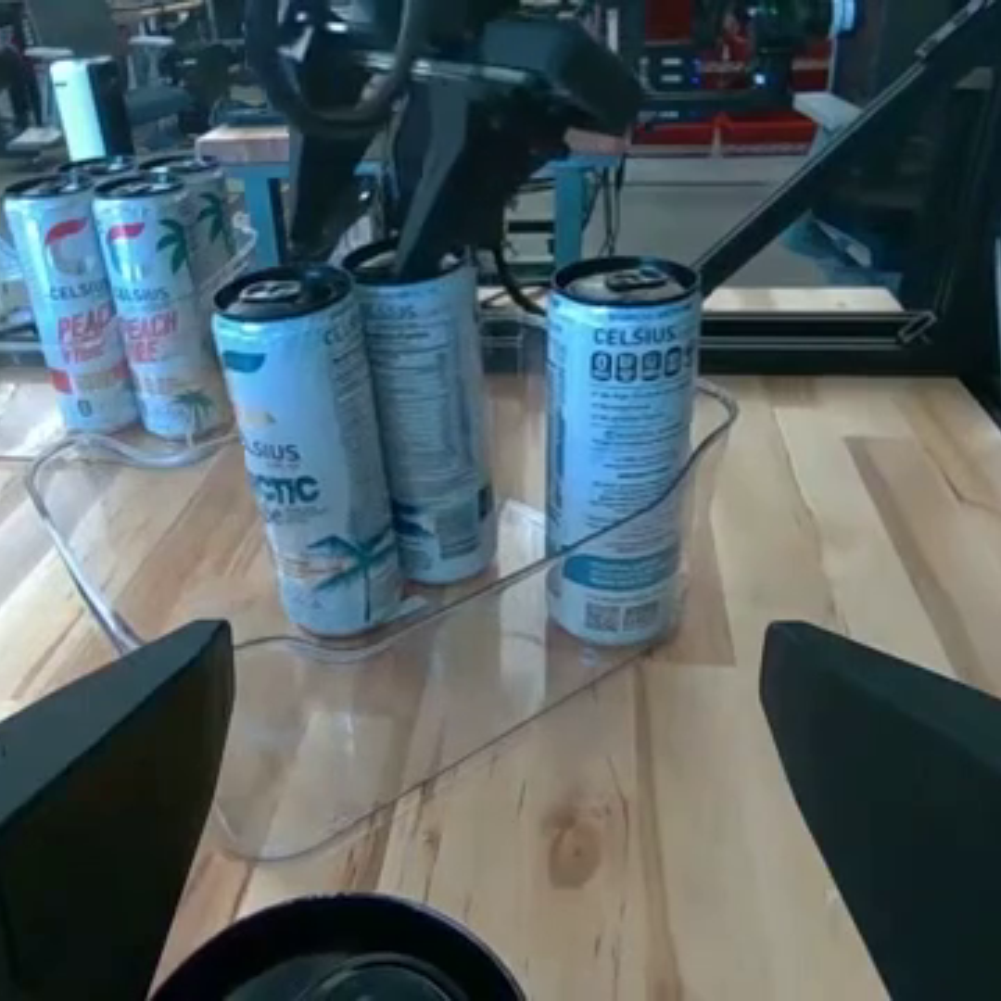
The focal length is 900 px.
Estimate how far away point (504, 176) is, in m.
0.346
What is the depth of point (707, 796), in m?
0.331
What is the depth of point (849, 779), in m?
0.089
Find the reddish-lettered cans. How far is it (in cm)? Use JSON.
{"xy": [129, 301], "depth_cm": 54.8}
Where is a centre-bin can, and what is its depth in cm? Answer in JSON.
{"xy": [621, 443], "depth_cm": 34.4}
